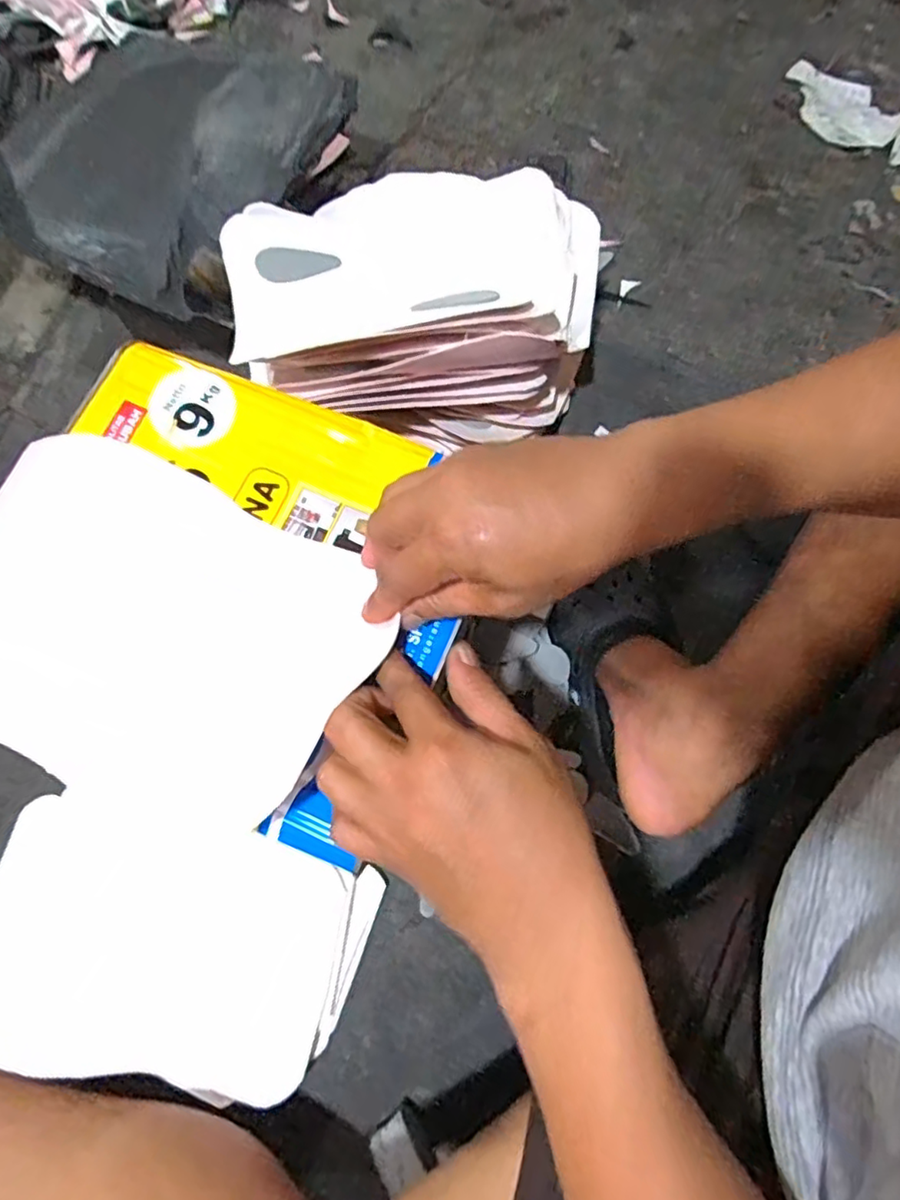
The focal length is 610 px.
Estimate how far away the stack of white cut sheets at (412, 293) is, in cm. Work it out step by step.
Edge pixels: (232, 310), (594, 310)
Physical size ≈ 33.8 cm
Apparent size = 594 - 232 = 362 px
Distance = focal length * physical size / apparent size = 610 * 33.8 / 362 = 57.0 cm
